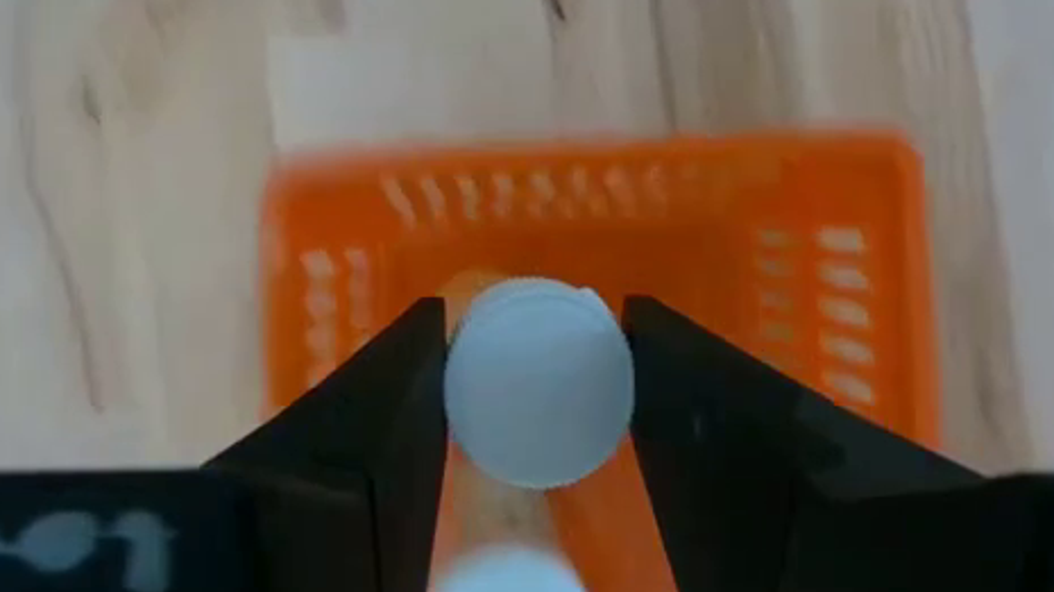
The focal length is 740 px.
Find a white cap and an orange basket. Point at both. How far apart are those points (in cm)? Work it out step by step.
White cap: at (540, 364), depth ≈ 9.6 cm
Orange basket: at (760, 227), depth ≈ 16.9 cm
Gap in the image plane ≈ 5.9 cm
Depth gap = 16.9 - 9.6 = 7.3 cm
Straight-line distance = sqrt(gap in the image plane^2 + depth gap^2) = sqrt(5.9^2 + 7.3^2) = 9.4 cm
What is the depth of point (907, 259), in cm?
12.8
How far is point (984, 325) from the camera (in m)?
0.179
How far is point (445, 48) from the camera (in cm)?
18.2
